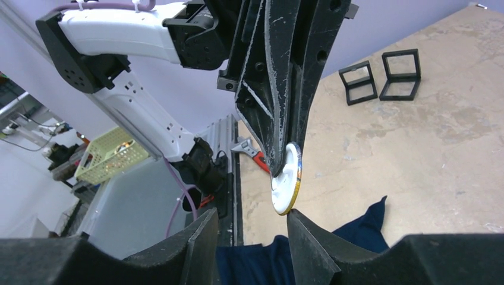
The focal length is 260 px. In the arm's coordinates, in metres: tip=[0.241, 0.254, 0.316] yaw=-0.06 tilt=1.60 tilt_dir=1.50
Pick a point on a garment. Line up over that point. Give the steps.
Garment: pixel (256, 264)
Going straight down, the gripper lands: below the picture
Gap right in the picture ≈ -0.139 m
Gap up in the picture ≈ 0.113 m
Picture right, in the arm's axes = (cos(yaw), sin(yaw)) = (cos(-0.06), sin(-0.06)) = (0.998, -0.060)
Picture up, in the arm's axes = (-sin(yaw), cos(yaw)) = (0.060, 0.998)
Move = gap right × picture right + gap up × picture up = -0.139 × (0.998, -0.060) + 0.113 × (0.060, 0.998) = (-0.132, 0.121) m
Target = tip + move = (0.241, 0.254) + (-0.132, 0.121) = (0.109, 0.375) m
Distance to move = √((-0.132)² + 0.121²) = 0.179 m
Lined up before moving (within 0.02 m)? 0.179 ≥ 0.02, so no
